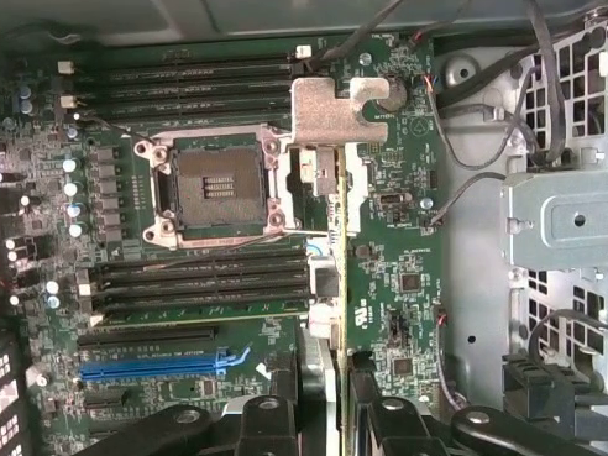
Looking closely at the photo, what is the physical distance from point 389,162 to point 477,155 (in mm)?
66

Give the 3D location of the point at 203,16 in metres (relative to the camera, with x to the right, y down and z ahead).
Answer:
(-0.055, -0.116, 0.263)

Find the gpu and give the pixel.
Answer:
[337, 115]

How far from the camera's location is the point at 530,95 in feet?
1.036

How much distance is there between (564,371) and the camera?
28.3 cm

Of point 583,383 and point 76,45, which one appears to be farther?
point 76,45

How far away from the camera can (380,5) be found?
0.262 metres

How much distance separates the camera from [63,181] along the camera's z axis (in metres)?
0.308

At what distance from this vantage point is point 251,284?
0.318m

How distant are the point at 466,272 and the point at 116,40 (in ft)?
0.908

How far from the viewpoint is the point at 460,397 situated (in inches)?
13.42

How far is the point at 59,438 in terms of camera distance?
0.329m

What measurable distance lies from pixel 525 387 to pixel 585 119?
0.490 feet

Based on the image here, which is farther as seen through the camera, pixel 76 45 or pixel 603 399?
pixel 76 45

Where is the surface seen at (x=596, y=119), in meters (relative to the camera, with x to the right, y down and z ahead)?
(0.153, -0.057, 0.255)

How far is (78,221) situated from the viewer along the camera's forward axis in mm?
311

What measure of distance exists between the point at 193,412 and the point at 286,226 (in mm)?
212

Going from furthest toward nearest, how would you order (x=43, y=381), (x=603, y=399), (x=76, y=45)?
1. (x=43, y=381)
2. (x=76, y=45)
3. (x=603, y=399)
